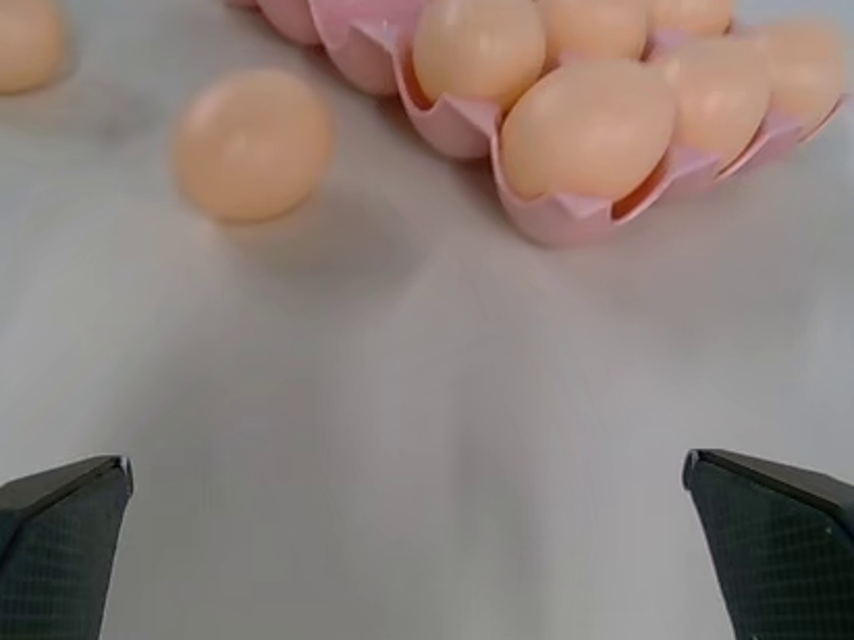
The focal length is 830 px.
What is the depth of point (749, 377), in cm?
22.2
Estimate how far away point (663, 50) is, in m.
0.27
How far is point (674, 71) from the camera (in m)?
0.24
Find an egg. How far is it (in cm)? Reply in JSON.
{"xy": [252, 140], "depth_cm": 21.9}
